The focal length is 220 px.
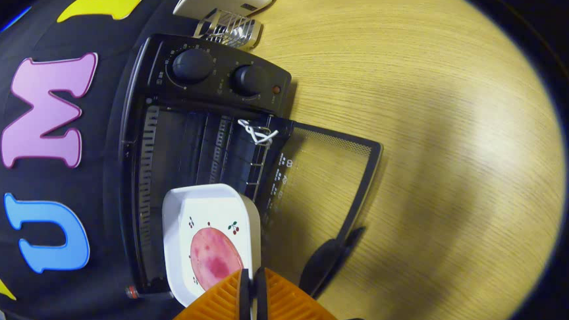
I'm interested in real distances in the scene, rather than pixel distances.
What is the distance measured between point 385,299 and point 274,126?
0.876ft

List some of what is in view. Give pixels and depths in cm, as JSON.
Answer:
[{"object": "black toaster oven", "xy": [211, 79], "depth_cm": 17.7}, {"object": "white square plate", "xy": [214, 210], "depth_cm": 17.3}, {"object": "wooden table", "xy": [421, 105], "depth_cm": 17.4}]

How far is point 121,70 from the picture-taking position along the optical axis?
0.395 metres

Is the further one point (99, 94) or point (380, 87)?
point (99, 94)

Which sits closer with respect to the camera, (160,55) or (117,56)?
(160,55)

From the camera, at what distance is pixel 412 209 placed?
7.00 inches

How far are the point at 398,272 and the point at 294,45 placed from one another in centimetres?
36.6

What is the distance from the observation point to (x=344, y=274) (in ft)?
0.718

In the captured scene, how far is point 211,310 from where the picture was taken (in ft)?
0.250

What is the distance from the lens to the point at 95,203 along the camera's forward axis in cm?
40.8

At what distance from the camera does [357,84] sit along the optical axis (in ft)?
0.734

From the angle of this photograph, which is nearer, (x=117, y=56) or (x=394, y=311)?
(x=394, y=311)

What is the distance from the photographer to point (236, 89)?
0.658 ft

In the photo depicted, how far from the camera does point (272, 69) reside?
0.225 m

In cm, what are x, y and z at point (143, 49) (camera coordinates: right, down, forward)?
(-10.7, -10.9, 12.5)

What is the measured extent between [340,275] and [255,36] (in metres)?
0.451

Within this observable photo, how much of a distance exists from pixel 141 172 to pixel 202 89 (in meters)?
0.102

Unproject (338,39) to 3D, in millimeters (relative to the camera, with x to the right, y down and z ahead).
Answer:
(77, -183, 236)
